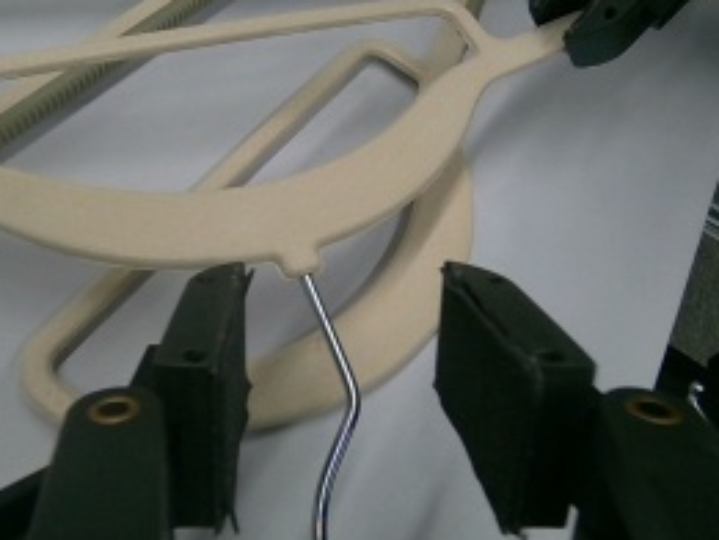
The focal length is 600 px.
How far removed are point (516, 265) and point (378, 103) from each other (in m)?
0.07

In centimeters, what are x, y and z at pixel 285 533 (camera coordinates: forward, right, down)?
(12.1, -1.5, 5.4)

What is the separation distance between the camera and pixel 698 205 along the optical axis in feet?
0.69

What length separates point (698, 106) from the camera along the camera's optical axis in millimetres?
238

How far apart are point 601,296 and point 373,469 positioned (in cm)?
8.7

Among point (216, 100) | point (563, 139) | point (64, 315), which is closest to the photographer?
point (64, 315)

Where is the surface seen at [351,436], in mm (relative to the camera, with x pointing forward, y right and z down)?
(135, -2, 38)

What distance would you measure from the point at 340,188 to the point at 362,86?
0.293ft

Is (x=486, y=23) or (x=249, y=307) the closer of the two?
(x=249, y=307)

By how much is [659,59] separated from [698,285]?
98.4cm

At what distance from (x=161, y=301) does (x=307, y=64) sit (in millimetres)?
97

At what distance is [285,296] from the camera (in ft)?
0.48

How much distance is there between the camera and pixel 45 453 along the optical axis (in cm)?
11.3

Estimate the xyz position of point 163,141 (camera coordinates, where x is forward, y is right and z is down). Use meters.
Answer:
(0.161, -0.054, -0.036)

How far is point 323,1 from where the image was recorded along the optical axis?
0.692ft

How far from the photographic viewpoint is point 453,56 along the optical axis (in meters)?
0.21

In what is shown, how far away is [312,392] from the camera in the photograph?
0.443 feet

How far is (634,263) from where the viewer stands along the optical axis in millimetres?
188

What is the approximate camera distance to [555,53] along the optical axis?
0.18m

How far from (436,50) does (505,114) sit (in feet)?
0.11

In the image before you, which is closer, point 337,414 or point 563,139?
point 337,414

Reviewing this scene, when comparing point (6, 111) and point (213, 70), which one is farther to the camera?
point (213, 70)

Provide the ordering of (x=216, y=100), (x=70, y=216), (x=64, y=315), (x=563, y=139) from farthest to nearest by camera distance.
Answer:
(x=563, y=139), (x=216, y=100), (x=64, y=315), (x=70, y=216)
